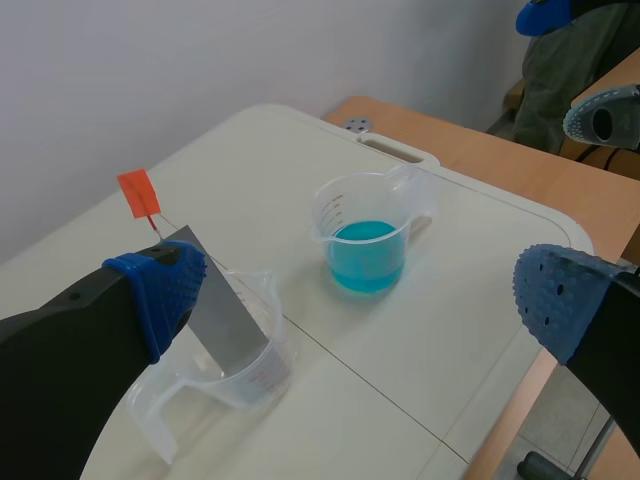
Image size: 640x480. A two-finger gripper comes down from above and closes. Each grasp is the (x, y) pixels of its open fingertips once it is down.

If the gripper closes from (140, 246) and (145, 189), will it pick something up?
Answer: Yes

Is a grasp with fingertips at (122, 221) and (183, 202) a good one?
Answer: Yes

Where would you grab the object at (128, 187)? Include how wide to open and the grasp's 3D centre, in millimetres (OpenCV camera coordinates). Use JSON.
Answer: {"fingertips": [[123, 220], [182, 203]], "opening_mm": 42, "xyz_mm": [-117, -25, 269]}

